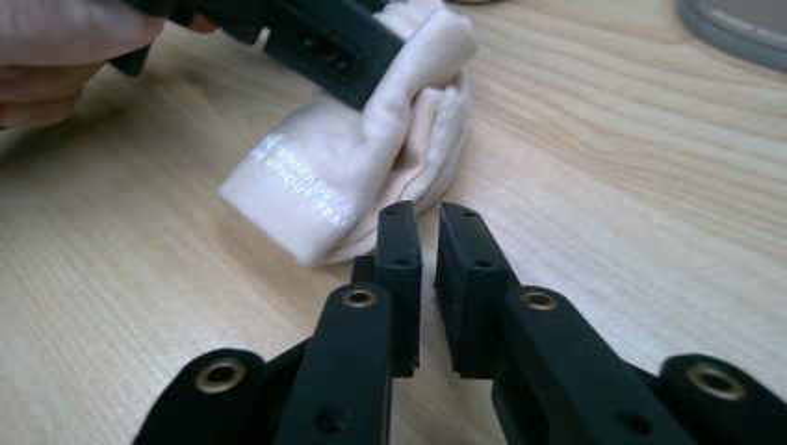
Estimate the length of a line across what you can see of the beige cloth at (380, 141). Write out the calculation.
True span ~ 3.8 cm
Opposite edges: (335, 99), (439, 195)
Span in the image = sqrt((439 - 335)**2 + (195 - 99)**2) = 142 px
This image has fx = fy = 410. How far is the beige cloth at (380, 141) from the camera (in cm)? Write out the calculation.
Distance from the camera = focal length * true span / span in the image = 410 * 3.8 / 142 = 11.0 cm
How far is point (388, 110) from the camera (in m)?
0.096
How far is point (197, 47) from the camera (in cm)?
18.4
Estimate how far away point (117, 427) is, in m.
0.103
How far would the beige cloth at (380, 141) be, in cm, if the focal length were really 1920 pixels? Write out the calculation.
Distance from the camera = focal length * true span / span in the image = 1920 * 3.8 / 142 = 51.4 cm
